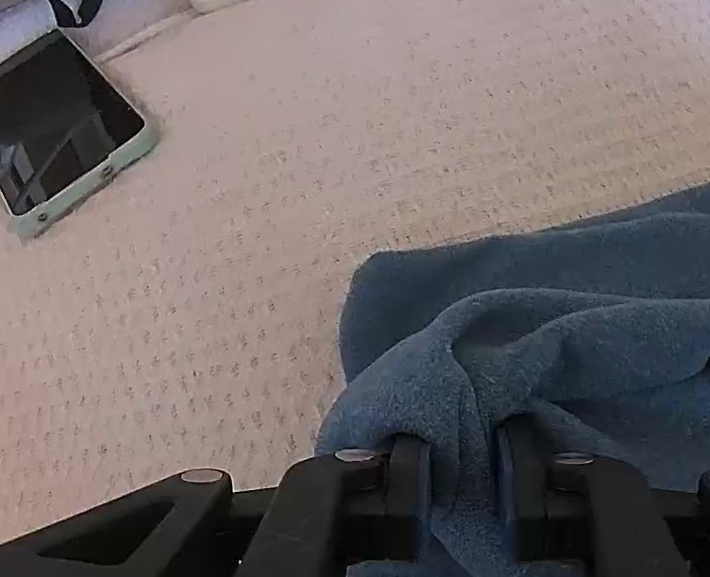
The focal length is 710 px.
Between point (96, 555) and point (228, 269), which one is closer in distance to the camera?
point (96, 555)

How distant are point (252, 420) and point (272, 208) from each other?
82mm

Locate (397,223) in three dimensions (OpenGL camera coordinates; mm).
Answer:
(15, 23, -252)

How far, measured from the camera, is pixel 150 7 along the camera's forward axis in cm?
35.9

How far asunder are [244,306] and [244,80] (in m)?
0.110

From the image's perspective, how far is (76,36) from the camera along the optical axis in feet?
1.192

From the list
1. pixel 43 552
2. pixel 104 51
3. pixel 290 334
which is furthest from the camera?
pixel 104 51

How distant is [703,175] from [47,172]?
27.5cm

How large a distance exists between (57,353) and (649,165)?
23.7 cm

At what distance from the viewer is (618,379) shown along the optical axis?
141 mm

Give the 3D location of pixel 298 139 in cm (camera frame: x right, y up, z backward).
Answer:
(-2.3, 5.9, -27.9)

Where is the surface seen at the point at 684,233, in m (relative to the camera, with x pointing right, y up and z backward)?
(0.101, 0.017, -0.201)

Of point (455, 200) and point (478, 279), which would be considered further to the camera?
point (455, 200)

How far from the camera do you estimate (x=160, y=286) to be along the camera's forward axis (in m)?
0.263

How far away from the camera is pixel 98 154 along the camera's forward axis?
0.970ft

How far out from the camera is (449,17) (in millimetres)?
292

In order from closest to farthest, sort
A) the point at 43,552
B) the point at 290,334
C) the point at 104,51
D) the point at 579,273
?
the point at 43,552 → the point at 579,273 → the point at 290,334 → the point at 104,51

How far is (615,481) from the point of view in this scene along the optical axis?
85 mm

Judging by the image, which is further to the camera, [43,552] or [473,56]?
[473,56]

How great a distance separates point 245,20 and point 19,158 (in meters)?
0.127

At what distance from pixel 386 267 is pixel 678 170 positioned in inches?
4.65

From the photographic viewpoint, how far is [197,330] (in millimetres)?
252

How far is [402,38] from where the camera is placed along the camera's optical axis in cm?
29.2
